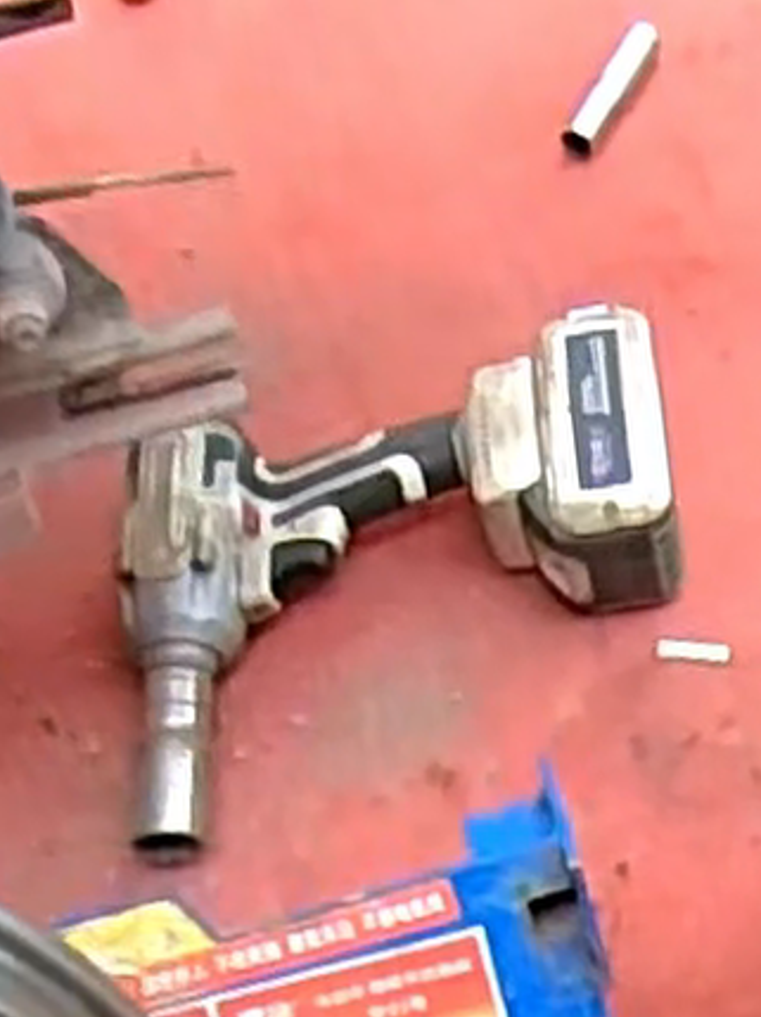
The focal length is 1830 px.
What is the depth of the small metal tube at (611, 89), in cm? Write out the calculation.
Edge pixels: (655, 26), (572, 153)
True size parallel to the image plane ≈ 7.9 cm
Size in pixels = √((655 − 572)² + (153 − 26)²) = 152 px
Depth = focal length × true size ÷ size in pixels = 1830 × 7.9 ÷ 152 = 95.1 cm
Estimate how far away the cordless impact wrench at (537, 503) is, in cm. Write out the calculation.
Edge pixels: (131, 658), (676, 492)
True size parallel to the image plane ≈ 24.4 cm
Size in pixels = √((676 − 131)² + (658 − 492)²) = 570 px
Depth = focal length × true size ÷ size in pixels = 1830 × 24.4 ÷ 570 = 78.3 cm
